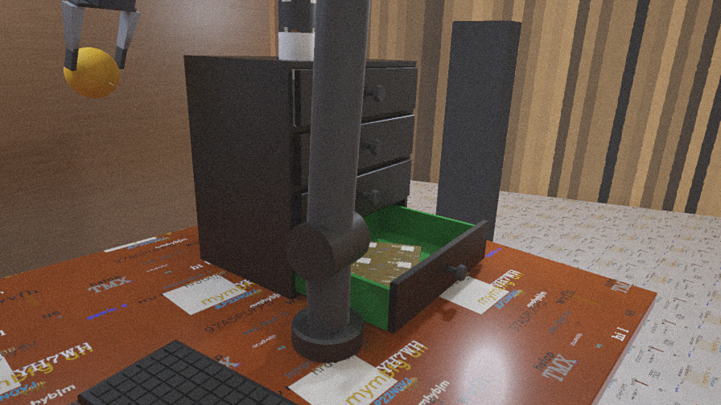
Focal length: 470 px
Camera distance of the spot at pixel (600, 316) in millimetres? Answer: 742 mm.
Estimate the true distance between the spot at pixel (263, 65) and the spot at pixel (340, 260). (Unit: millimetres) Answer: 310 mm.
How far does the spot at pixel (461, 276) lie from the point of view of this shot in millimetres? Answer: 750 mm.
How far is the spot at pixel (236, 387) from where the picture was taken in millimetres? Answer: 538 mm.
Is the spot at pixel (263, 65) at a shallower depth than the spot at pixel (499, 114)? Yes or no? Answer: Yes.
How far from the camera would you say the spot at pixel (340, 260) is in millimetres? Answer: 567 mm.
How far is the spot at pixel (578, 263) to the spot at pixel (461, 276) in millimetres? Answer: 1924 mm.
